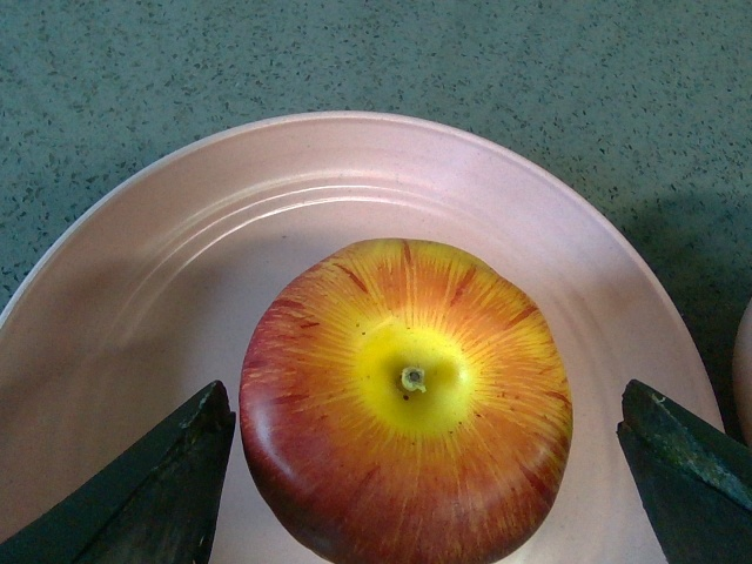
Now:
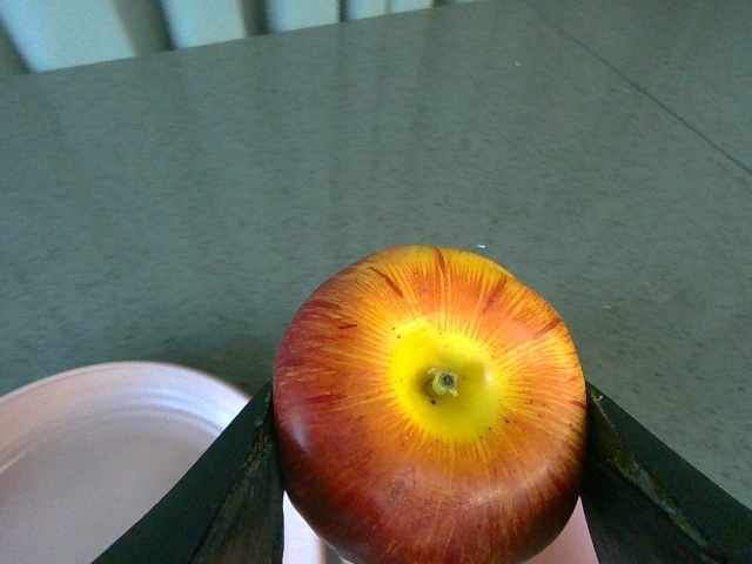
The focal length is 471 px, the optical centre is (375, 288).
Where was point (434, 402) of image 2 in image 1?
moved
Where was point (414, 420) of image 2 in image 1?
moved
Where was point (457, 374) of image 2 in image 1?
moved
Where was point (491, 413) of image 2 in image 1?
moved
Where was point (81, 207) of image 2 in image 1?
out of view
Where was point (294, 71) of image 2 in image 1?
out of view
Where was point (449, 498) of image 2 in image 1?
moved
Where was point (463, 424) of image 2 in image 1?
moved
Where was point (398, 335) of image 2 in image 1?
moved
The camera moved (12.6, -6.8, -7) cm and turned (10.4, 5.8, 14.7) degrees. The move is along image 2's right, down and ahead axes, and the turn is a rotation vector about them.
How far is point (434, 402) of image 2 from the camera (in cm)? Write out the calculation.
Same point in image 1: it moved, so can't triangulate
Depth by eye ≈ 8.5 cm
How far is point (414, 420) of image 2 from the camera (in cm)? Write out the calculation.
Same point in image 1: it moved, so can't triangulate
Depth by eye ≈ 8.1 cm
